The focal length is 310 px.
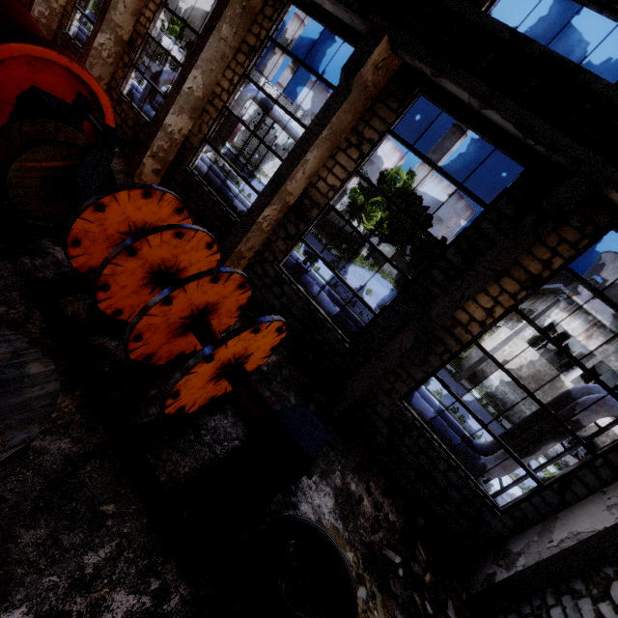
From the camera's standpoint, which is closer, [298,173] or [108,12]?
[298,173]

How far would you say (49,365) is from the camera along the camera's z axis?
311 cm

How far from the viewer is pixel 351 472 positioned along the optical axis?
20.9 feet

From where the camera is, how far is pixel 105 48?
1023cm

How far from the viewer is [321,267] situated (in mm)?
20469

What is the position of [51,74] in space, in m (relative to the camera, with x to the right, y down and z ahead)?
(-4.98, -4.53, 5.98)

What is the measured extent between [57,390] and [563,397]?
38.8 ft

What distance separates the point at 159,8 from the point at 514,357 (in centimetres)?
2957

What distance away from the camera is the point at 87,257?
4664mm

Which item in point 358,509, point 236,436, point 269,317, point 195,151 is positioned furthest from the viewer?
point 195,151

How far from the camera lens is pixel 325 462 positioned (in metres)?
6.11

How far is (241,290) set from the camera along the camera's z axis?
4.77 m

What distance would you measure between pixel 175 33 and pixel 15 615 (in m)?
91.9

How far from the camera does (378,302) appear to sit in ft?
82.9

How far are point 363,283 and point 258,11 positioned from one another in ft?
69.1

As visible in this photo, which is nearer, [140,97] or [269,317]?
[269,317]

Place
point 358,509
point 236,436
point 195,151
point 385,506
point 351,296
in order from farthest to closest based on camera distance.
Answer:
point 351,296, point 195,151, point 385,506, point 358,509, point 236,436

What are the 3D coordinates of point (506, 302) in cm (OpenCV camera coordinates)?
(384, -12, 601)

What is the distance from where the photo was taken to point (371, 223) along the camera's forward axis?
29031 millimetres

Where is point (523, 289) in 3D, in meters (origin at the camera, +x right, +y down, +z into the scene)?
(4.09, -0.38, 5.89)

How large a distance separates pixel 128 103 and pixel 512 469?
54.7 feet

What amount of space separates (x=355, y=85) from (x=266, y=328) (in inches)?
218

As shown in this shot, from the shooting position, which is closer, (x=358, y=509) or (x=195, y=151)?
(x=358, y=509)
